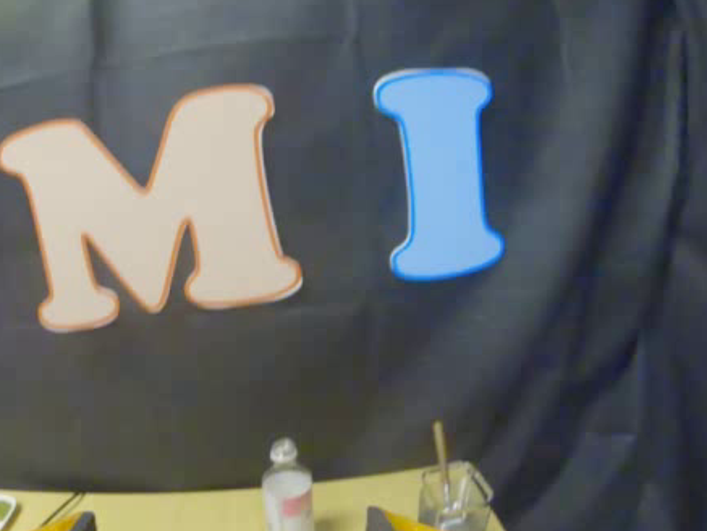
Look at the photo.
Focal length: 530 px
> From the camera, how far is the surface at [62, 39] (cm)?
about 59.7 cm
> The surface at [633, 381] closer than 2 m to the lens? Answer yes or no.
yes
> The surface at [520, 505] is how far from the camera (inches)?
about 34.9 in
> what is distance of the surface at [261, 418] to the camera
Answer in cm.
about 74.1 cm
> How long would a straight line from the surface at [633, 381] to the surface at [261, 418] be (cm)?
about 67.2 cm
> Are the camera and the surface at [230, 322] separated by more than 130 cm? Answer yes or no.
no
